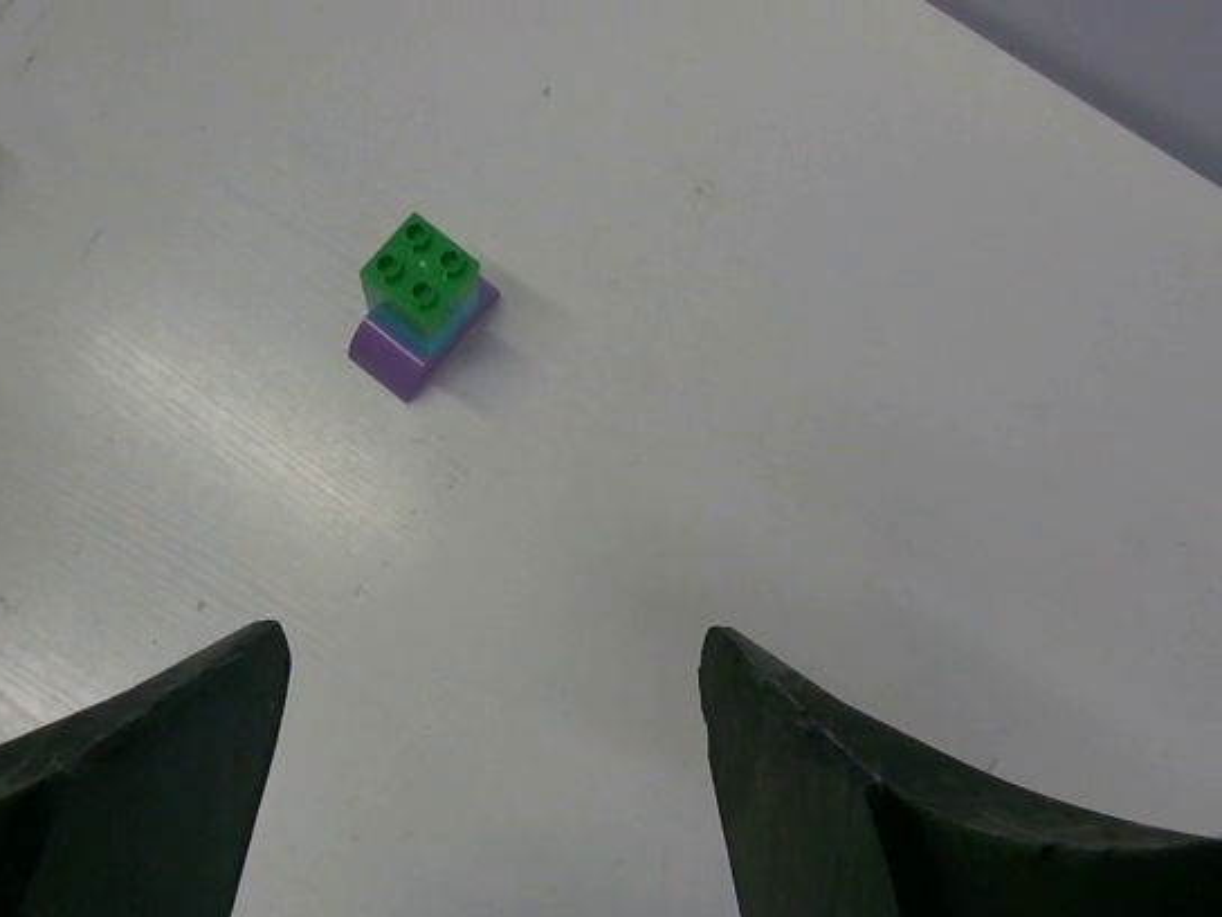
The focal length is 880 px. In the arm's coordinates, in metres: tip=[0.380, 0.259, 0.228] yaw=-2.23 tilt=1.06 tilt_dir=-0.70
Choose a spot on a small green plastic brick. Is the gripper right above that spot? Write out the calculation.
Small green plastic brick: at (421, 270)
Going straight down, the gripper lands at: (480, 674)
Error right in the image ≈ -0.023 m
Error up in the image ≈ 0.141 m
Image right, in the arm's axes = (cos(yaw), sin(yaw)) = (cos(-2.23), sin(-2.23)) = (-0.612, -0.790)
Image up, in the arm's axes = (-sin(yaw), cos(yaw)) = (0.790, -0.612)
Move = error right * image right + error up * image up = -0.023 * (-0.612, -0.790) + 0.141 * (0.790, -0.612) = (0.125, -0.068) m
Target = tip + move = (0.380, 0.259) + (0.125, -0.068) = (0.505, 0.191) m
Length of the move = sqrt(0.125^2 + (-0.068)^2) = 0.142 m
Lined up (within 0.02 m)? 0.142 >= 0.02, so no
